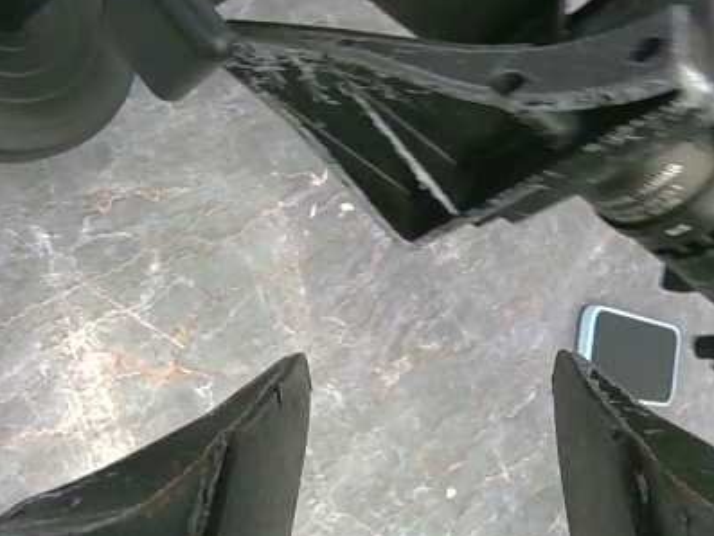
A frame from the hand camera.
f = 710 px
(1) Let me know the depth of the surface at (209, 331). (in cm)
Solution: Maybe 35.8 centimetres.
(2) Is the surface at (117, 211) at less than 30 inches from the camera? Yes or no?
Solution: Yes
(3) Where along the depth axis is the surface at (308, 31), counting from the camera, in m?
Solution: Depth: 0.182 metres.
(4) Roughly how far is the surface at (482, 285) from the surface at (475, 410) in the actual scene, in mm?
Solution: Approximately 87 millimetres.
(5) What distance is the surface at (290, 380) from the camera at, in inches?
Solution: Roughly 5.1 inches.
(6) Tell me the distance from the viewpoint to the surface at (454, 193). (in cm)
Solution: Roughly 19.7 centimetres from the viewpoint.
